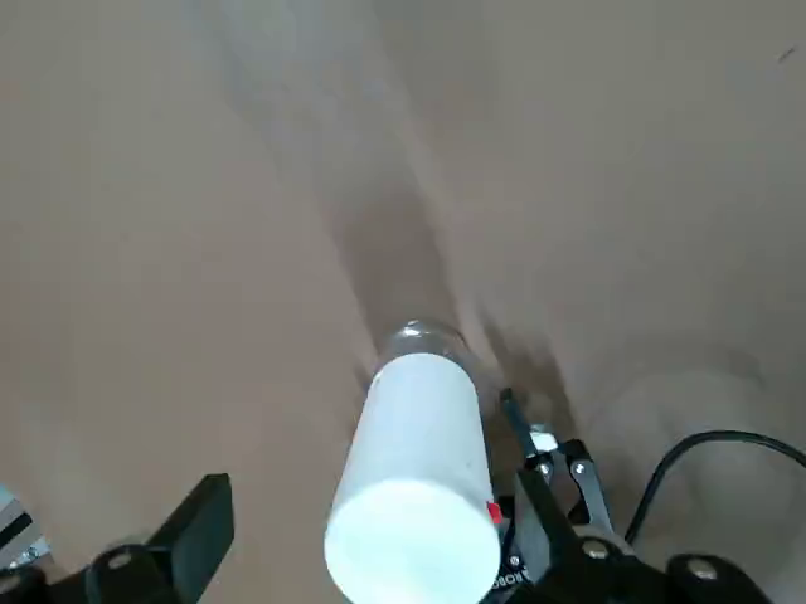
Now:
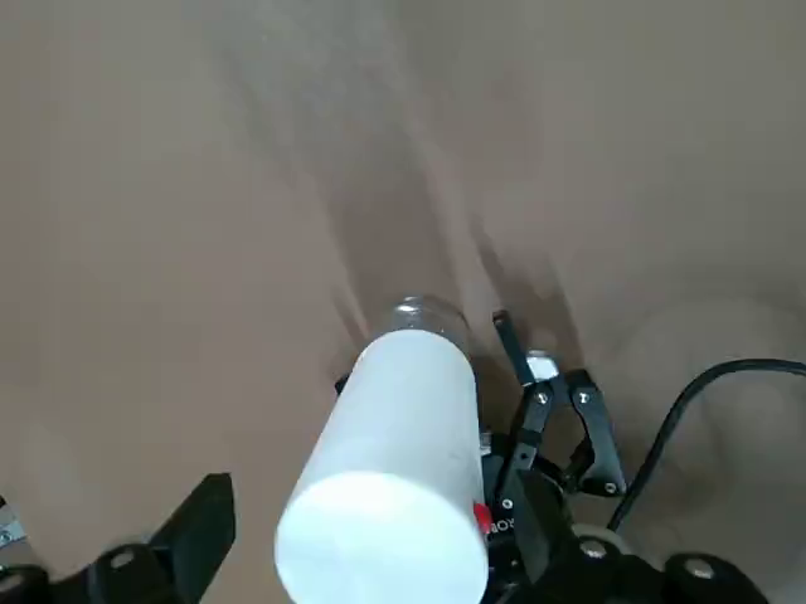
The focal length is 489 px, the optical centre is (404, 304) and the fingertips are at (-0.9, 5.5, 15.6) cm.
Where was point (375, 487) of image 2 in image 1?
[407, 491]
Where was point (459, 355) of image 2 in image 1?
[463, 375]
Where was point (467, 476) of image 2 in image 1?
[479, 480]
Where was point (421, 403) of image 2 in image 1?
[437, 419]
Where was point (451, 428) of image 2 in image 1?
[463, 441]
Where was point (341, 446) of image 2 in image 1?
[375, 458]
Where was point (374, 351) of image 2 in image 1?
[388, 372]
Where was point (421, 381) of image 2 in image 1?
[434, 401]
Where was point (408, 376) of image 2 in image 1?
[423, 396]
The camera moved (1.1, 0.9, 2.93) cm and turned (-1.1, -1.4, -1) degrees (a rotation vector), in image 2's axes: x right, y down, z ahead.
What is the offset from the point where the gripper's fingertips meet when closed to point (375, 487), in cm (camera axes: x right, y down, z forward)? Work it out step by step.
In image 1: (407, 491)
Lens distortion: small
Corrected for the turn = (407, 491) rotated by (1.1, 1.4, 1) degrees = (416, 481)
Parallax in x = 416 − 375 = 41 px
Pixels from centre = 416 − 404 = 12 px
Depth = (focal length × move right − pixels from centre × move ahead) ÷ parallax = (489 × 1.1 − 12 × 2.93) ÷ 41 = (537.9 − 35.16) ÷ 41 = 502.74 ÷ 41 = 12.3 cm
Right of the camera = (x − centre x) × depth ÷ focal length = (375 − 404) × 12.3 ÷ 489 = -0.7 cm
Down from the camera = (y − centre y) × depth ÷ focal length = (487 − 304) × 12.3 ÷ 489 = 4.6 cm
Offset = (right, down, depth) − fingertips = (-0.7, 4.6, 12.3) − (-0.9, 5.5, 15.6) = (0.2, -0.9, -3.3) cm
Between the fingers? maybe
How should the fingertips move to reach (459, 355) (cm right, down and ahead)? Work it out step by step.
In image 1: (463, 375)
Lens distortion: small
Corrected for the turn = (463, 375) rotated by (1.1, 1.4, 1) degrees = (474, 367)
Parallax in x = 474 − 459 = 15 px
Pixels from centre = 474 − 404 = 70 px
Depth = (focal length × move right − pixels from centre × move ahead) ÷ parallax = (489 × 1.1 − 70 × 2.93) ÷ 15 = (537.9 − 205.1) ÷ 15 = 332.8 ÷ 15 = 22.2 cm
Right of the camera = (x − centre x) × depth ÷ focal length = (459 − 404) × 22.2 ÷ 489 = 2.5 cm
Down from the camera = (y − centre y) × depth ÷ focal length = (355 − 304) × 22.2 ÷ 489 = 2.3 cm
Offset = (right, down, depth) − fingertips = (2.5, 2.3, 22.2) − (-0.9, 5.5, 15.6) = (3.4, -3.2, 6.6) cm
Between the fingers? no
